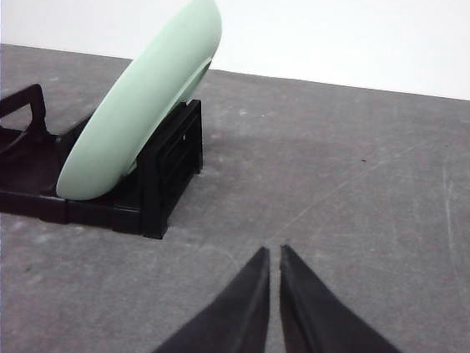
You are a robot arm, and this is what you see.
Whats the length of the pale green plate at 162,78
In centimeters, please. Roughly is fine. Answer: close to 17 cm
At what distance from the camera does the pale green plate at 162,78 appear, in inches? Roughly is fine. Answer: Maybe 9 in.
